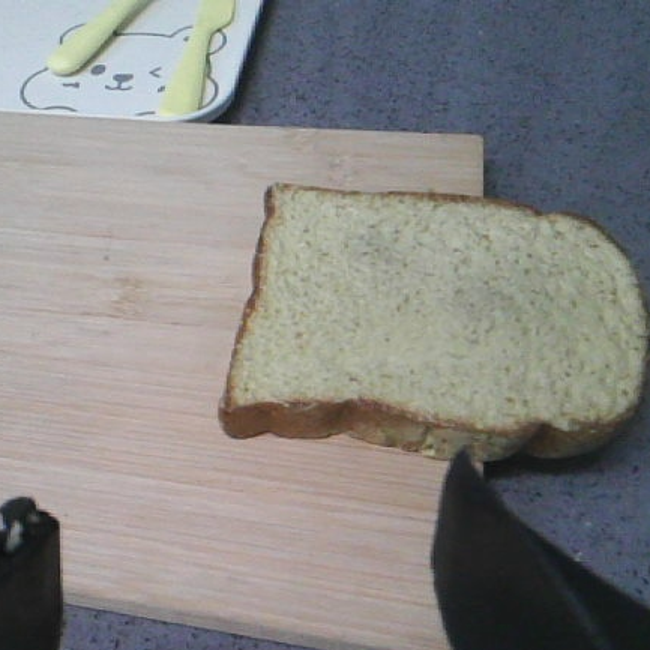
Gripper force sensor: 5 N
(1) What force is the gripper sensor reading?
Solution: The gripper force sensor reads 5 N.
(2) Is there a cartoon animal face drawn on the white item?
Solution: Yes, a cartoon animal face is drawn on it.
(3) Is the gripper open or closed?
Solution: It is open.
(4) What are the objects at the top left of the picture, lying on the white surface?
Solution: They are two pale yellow utensils.
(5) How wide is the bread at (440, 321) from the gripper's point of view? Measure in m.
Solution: About 0.137 meters.
